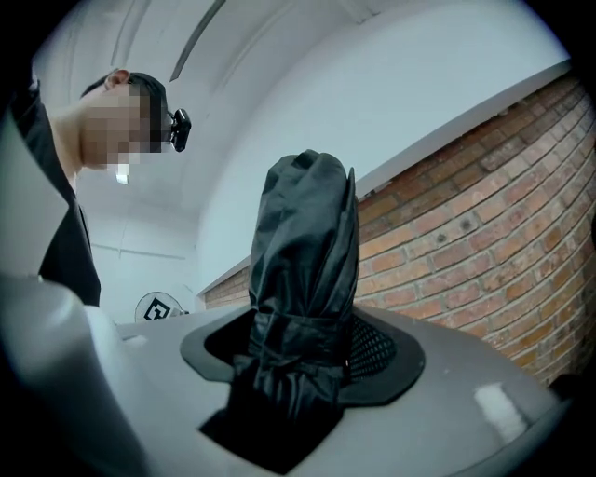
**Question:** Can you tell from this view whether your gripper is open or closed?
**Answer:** No, it isn't clear

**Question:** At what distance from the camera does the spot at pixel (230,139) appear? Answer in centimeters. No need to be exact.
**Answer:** 156 cm

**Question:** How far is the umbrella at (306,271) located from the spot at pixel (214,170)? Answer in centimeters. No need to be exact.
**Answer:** 252 cm

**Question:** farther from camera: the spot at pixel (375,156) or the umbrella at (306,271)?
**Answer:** The spot at pixel (375,156)

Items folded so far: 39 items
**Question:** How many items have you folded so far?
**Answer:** 39 items

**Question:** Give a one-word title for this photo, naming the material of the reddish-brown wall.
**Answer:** Brick

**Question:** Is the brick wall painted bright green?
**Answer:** No

